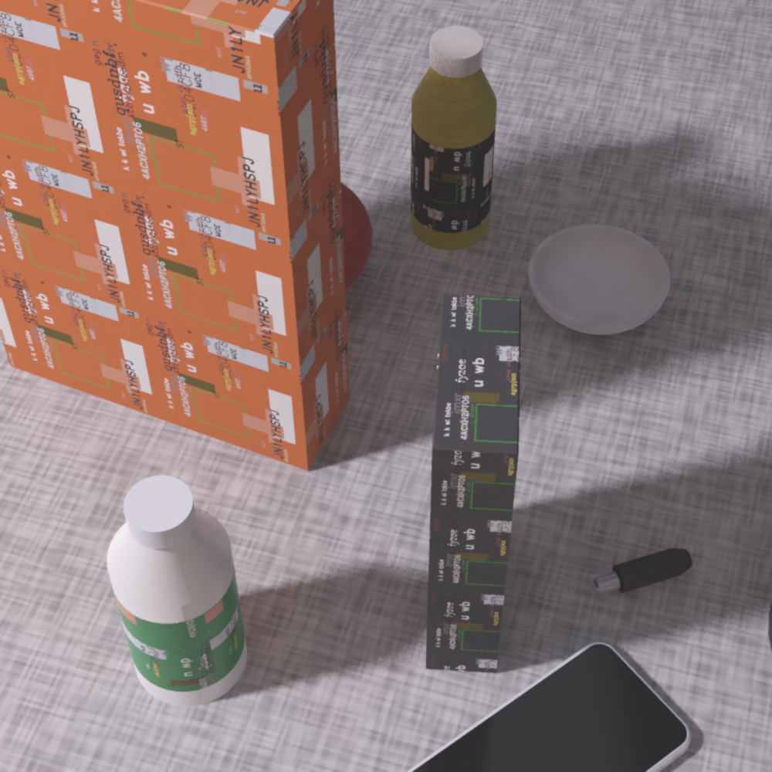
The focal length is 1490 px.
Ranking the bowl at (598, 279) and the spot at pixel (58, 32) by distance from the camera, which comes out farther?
bowl at (598, 279)

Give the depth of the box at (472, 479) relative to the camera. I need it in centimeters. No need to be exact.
61

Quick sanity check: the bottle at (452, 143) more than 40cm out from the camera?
yep

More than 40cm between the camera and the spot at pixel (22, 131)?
yep

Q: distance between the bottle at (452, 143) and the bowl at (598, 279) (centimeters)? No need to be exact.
13

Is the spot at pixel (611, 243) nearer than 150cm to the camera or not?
yep

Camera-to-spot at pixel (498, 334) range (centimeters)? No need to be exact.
64

